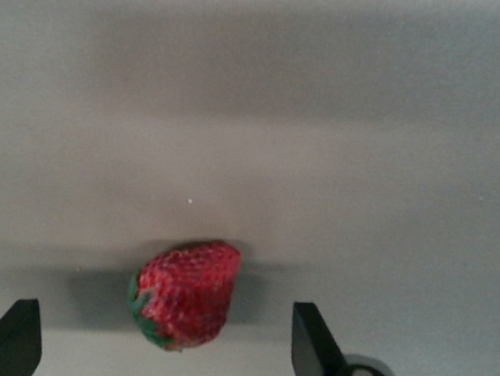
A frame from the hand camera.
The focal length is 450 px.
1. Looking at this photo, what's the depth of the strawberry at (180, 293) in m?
It's 0.140m away.
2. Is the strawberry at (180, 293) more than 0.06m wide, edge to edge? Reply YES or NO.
NO.
